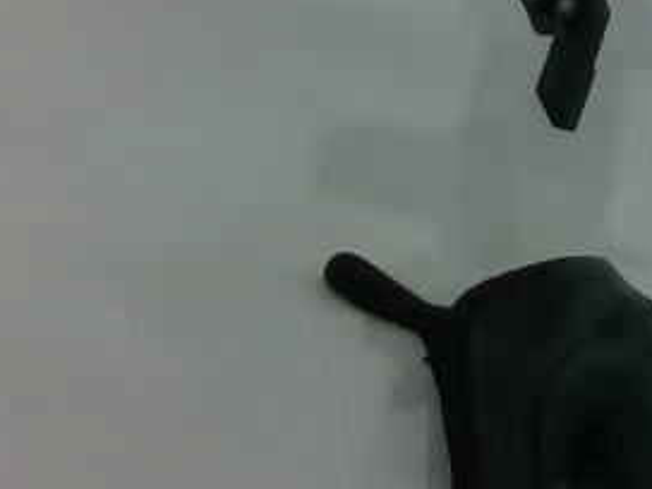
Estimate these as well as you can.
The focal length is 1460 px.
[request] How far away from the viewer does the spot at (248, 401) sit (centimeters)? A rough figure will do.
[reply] About 44 cm
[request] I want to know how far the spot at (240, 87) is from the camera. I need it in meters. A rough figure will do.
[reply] About 0.60 m
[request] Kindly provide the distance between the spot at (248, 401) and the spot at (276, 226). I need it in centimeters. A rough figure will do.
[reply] About 9 cm
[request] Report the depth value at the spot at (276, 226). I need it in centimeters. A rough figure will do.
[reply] About 52 cm
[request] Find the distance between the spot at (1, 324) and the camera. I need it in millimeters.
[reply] About 463 mm
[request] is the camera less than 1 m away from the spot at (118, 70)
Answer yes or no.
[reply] Yes
